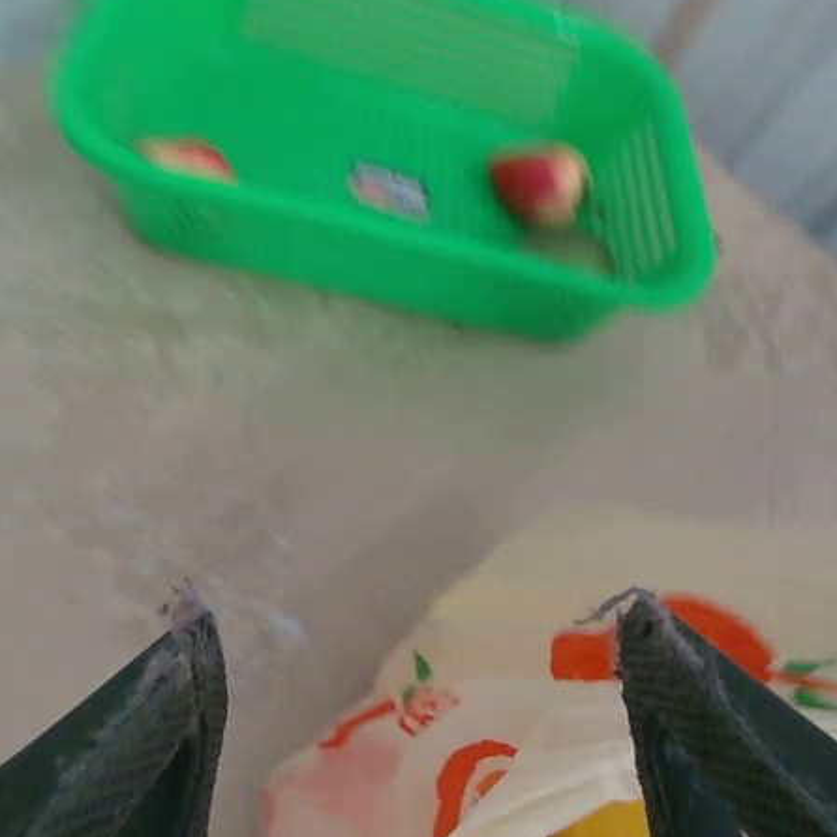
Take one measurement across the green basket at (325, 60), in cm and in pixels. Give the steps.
True size ≈ 37.2 cm
Edge pixels: (66, 49), (704, 205)
Size in pixels = √((704 − 66)² + (205 − 49)²) = 657 px
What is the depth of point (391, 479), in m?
0.40
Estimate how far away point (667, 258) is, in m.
0.45
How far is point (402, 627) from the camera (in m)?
0.36
